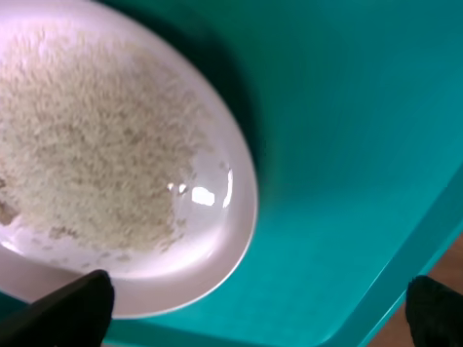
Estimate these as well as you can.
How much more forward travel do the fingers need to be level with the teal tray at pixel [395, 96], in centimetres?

8.7

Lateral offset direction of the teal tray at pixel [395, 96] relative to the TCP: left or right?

right

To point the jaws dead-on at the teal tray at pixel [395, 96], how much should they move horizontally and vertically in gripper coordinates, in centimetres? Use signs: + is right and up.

6.7, 3.9

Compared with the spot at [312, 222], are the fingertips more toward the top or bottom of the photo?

bottom

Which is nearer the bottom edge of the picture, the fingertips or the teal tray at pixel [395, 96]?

the fingertips

